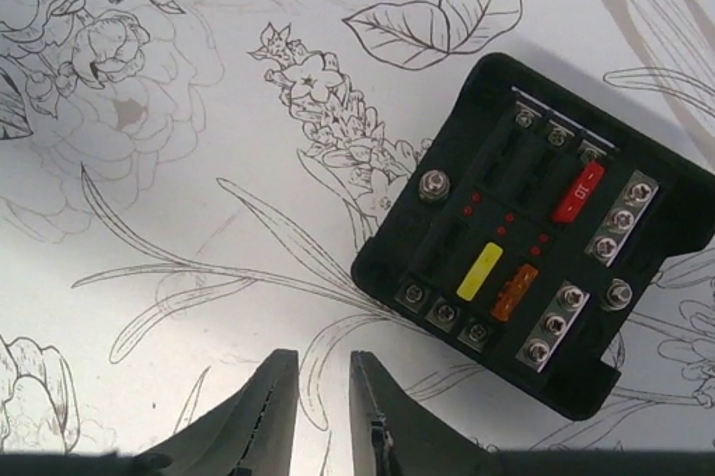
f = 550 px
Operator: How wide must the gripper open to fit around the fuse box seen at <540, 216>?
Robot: about 8.6 centimetres
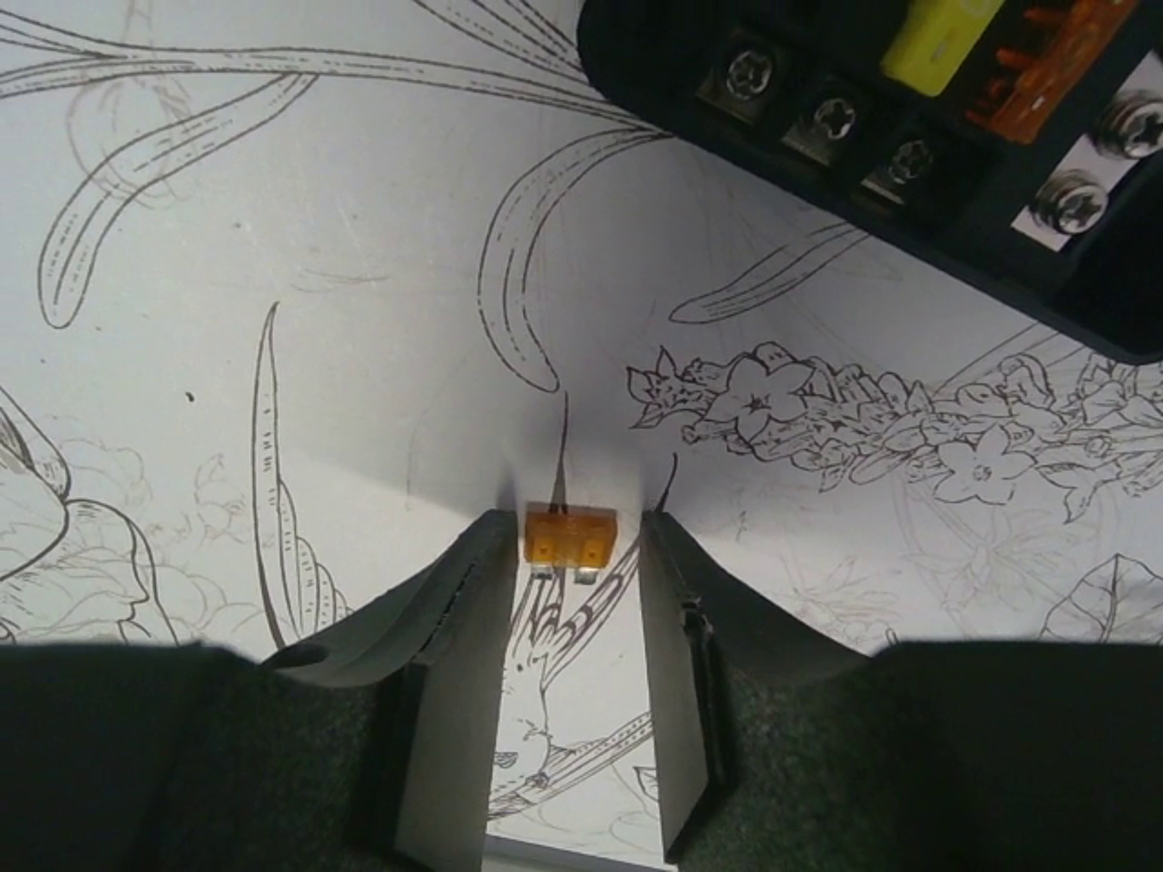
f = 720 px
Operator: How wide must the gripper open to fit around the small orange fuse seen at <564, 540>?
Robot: about 1.3 centimetres
